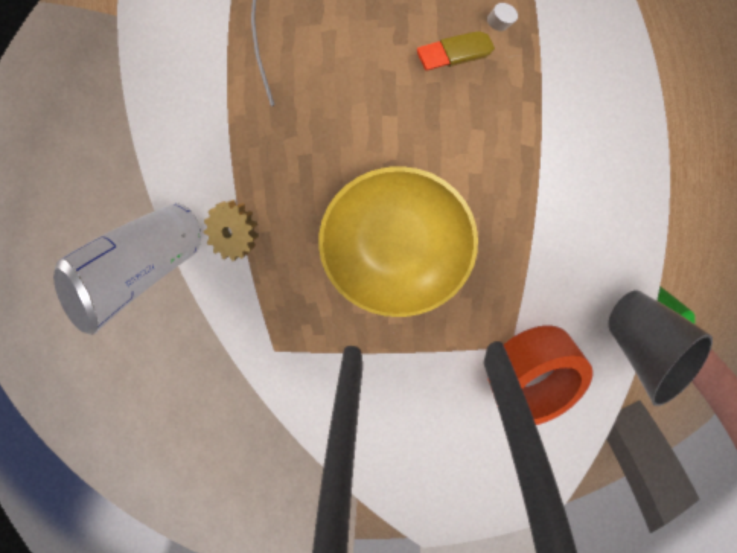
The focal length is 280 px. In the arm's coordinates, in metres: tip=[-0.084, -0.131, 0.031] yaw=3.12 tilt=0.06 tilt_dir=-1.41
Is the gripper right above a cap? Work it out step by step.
Cap: at (501, 17)
Where the gripper would land: (410, 240)
Error right in the image ≈ 0.061 m
Error up in the image ≈ 0.171 m
Image right, in the arm's axes = (cos(yaw), sin(yaw)) = (cos(3.12), sin(3.12)) = (-1.000, 0.022)
Image up, in the arm's axes = (-sin(yaw), cos(yaw)) = (-0.022, -1.000)
Move = error right × image right + error up × image up = 0.061 × (-1.000, 0.022) + 0.171 × (-0.022, -1.000) = (-0.065, -0.170) m
Goal = tip + move = (-0.084, -0.131) + (-0.065, -0.170) = (-0.149, -0.301) m
Distance to move = √((-0.065)² + (-0.170)²) = 0.182 m
Lined up (within 0.02 m)? 0.182 ≥ 0.02, so no
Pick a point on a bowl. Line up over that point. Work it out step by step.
Bowl: at (398, 241)
Where the gripper would land: (410, 240)
Error right in the image ≈ -0.009 m
Error up in the image ≈ 0.000 m
Image right, in the arm's axes = (cos(yaw), sin(yaw)) = (cos(3.12), sin(3.12)) = (-1.000, 0.022)
Image up, in the arm's axes = (-sin(yaw), cos(yaw)) = (-0.022, -1.000)
Move = error right × image right + error up × image up = -0.009 × (-1.000, 0.022) + 0.000 × (-0.022, -1.000) = (0.009, 0.000) m
Goal = tip + move = (-0.084, -0.131) + (0.009, 0.000) = (-0.075, -0.131) m
Distance to move = √(0.009² + 0.000²) = 0.009 m
Lined up to begin with (within 0.02 m)? 0.009 < 0.02, so yes
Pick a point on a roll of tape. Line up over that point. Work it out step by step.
Roll of tape: at (542, 357)
Where the gripper would land: (410, 240)
Error right in the image ≈ 0.116 m
Error up in the image ≈ -0.090 m
Image right, in the arm's axes = (cos(yaw), sin(yaw)) = (cos(3.12), sin(3.12)) = (-1.000, 0.022)
Image up, in the arm's axes = (-sin(yaw), cos(yaw)) = (-0.022, -1.000)
Move = error right × image right + error up × image up = 0.116 × (-1.000, 0.022) + (-0.090) × (-0.022, -1.000) = (-0.114, 0.093) m
Goal = tip + move = (-0.084, -0.131) + (-0.114, 0.093) = (-0.198, -0.038) m
Distance to move = √((-0.114)² + 0.093²) = 0.147 m
Lined up to begin with (within 0.02 m)? 0.147 ≥ 0.02, so no
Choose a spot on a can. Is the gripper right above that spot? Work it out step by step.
Can: at (124, 265)
Where the gripper would land: (410, 240)
Error right in the image ≈ -0.183 m
Error up in the image ≈ 0.024 m (as if seen from straight overhead; perspective puts the point's pixel below the landing spot)
Image right, in the arm's axes = (cos(yaw), sin(yaw)) = (cos(3.12), sin(3.12)) = (-1.000, 0.022)
Image up, in the arm's axes = (-sin(yaw), cos(yaw)) = (-0.022, -1.000)
Move = error right × image right + error up × image up = -0.183 × (-1.000, 0.022) + 0.024 × (-0.022, -1.000) = (0.182, -0.028) m
Goal = tip + move = (-0.084, -0.131) + (0.182, -0.028) = (0.098, -0.159) m
Distance to move = √(0.182² + (-0.028)²) = 0.184 m
Lined up (within 0.02 m)? 0.184 ≥ 0.02, so no
